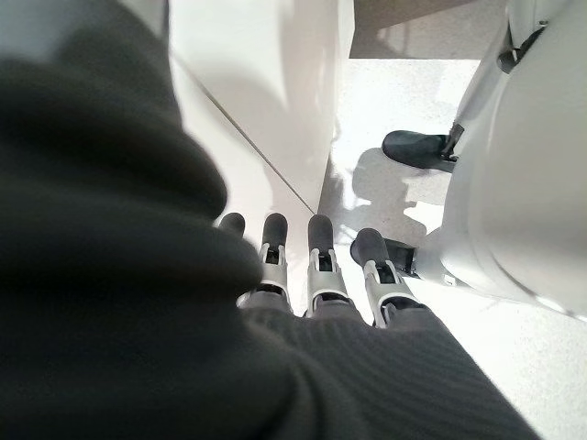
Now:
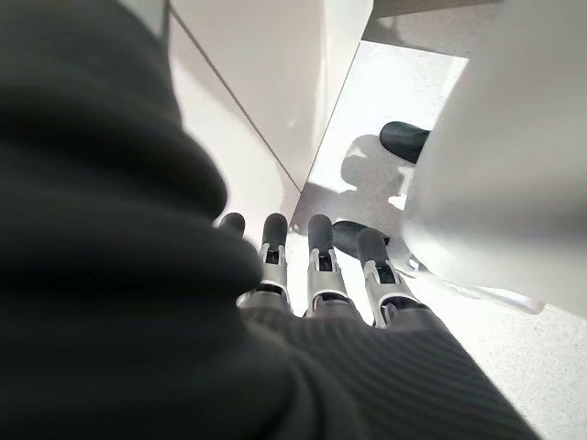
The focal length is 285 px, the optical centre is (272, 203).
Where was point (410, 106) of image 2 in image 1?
[407, 114]
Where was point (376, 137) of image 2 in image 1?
[379, 148]
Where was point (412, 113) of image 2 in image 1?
[410, 120]
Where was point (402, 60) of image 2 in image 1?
[390, 71]
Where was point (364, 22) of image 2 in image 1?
[350, 41]
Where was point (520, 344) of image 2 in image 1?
[566, 337]
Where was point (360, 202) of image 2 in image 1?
[376, 215]
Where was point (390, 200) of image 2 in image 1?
[405, 209]
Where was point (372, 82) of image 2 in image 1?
[365, 96]
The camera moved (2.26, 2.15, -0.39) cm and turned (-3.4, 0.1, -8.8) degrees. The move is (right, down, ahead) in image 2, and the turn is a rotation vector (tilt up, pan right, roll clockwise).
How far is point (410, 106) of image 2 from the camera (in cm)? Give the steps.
Match in image 1: (407, 114)
Lens distortion: small
Corrected for the turn = (407, 114) rotated by (3.4, -0.1, 8.8) degrees = (422, 117)
Shift in x = 422 - 410 = 12 px
Pixels from centre = 422 - 272 = 150 px
Depth = (focal length · move right - pixels from centre · move ahead) / shift = (285 · 2.26 - 150 · (-0.39)) / 12 = (644.1 - (-58.5)) / 12 = 702.6 / 12 = 58.6 cm
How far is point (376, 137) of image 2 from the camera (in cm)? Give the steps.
Match in image 1: (379, 148)
Lens distortion: small
Corrected for the turn = (379, 148) rotated by (3.4, -0.1, 8.8) degrees = (388, 148)
Shift in x = 388 - 376 = 12 px
Pixels from centre = 388 - 272 = 116 px
Depth = (focal length · move right - pixels from centre · move ahead) / shift = (285 · 2.26 - 116 · (-0.39)) / 12 = (644.1 - (-45.24)) / 12 = 689.34 / 12 = 57.4 cm
